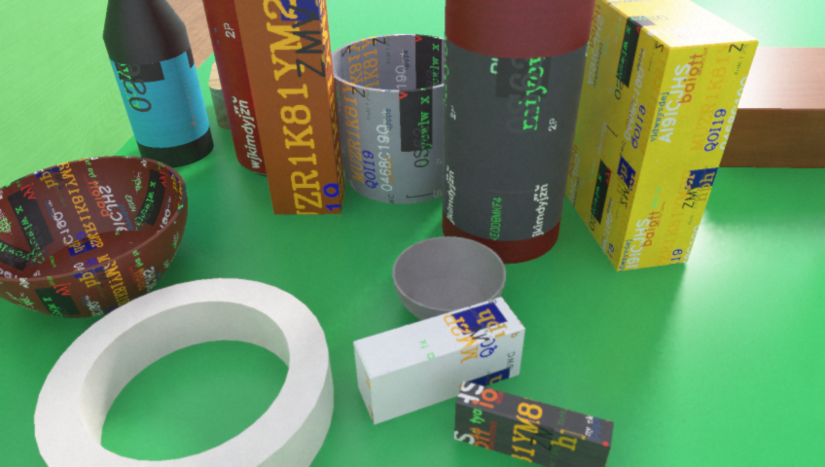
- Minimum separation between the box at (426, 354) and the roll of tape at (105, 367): 10 millimeters
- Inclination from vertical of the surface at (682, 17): 90°
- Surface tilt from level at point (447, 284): 0°
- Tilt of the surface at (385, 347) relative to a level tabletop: 0°
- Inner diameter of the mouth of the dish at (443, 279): 49 millimeters
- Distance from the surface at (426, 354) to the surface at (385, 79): 217 millimeters
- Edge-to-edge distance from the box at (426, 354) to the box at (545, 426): 10 millimeters
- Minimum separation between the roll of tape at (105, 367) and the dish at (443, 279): 39 millimeters
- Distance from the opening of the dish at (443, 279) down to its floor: 18 millimeters
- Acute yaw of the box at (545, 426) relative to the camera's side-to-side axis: 20°
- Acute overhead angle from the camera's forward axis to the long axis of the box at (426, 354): 69°
